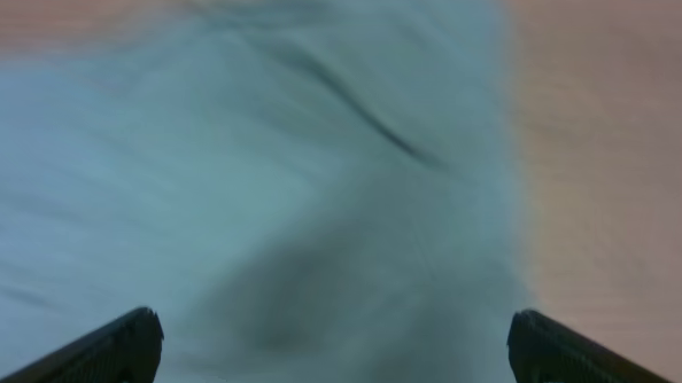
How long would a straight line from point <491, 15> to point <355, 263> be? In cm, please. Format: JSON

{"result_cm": 18.5}

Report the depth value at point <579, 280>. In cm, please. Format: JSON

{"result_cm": 23.3}

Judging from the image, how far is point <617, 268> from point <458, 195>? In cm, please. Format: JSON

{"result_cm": 11.0}

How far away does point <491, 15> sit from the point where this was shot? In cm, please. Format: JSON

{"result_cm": 24.6}

